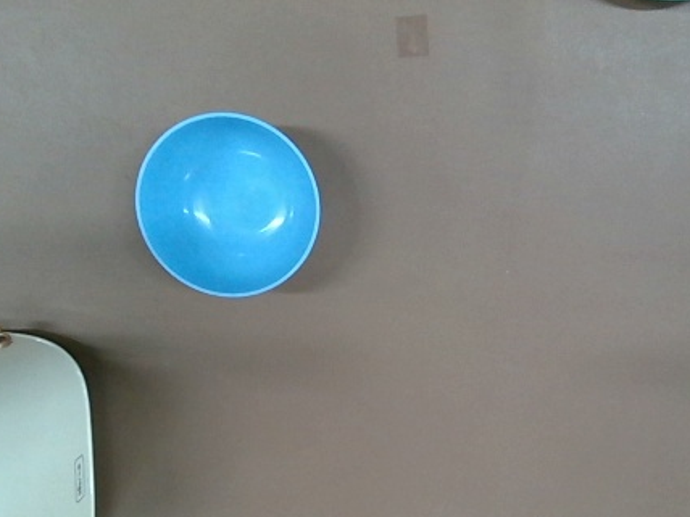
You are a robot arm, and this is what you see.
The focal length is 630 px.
The distance from the camera to the spot at pixel (150,366) is 553 mm.
The camera is separated from the spot at pixel (516,86) by 489 mm.
The spot at pixel (2,137) and the spot at pixel (31,247) sit about 89 mm from each other.
In this image, the depth of the spot at pixel (86,454) is roughly 539 mm.
